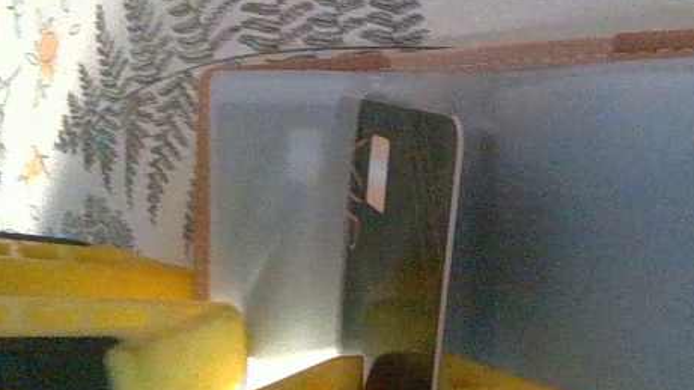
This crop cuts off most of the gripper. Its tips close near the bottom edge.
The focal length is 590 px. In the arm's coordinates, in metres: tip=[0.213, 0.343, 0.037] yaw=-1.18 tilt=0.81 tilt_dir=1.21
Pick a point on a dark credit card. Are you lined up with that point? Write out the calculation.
Dark credit card: pixel (402, 222)
Where the gripper would land if it went straight down: (391, 384)
Gap right in the image ~ 0.002 m
Gap up in the image ~ 0.025 m
Image right, in the arm's axes = (cos(yaw), sin(yaw)) = (cos(-1.18), sin(-1.18)) = (0.381, -0.925)
Image up, in the arm's axes = (-sin(yaw), cos(yaw)) = (0.925, 0.381)
Move = gap right * image right + gap up * image up = 0.002 * (0.381, -0.925) + 0.025 * (0.925, 0.381) = (0.024, 0.008) m
New position = tip + move = (0.213, 0.343) + (0.024, 0.008) = (0.237, 0.351) m
Distance to move = sqrt(0.024**2 + 0.008**2) = 0.025 m
Lined up (within 0.02 m)? 0.025 >= 0.02, so no
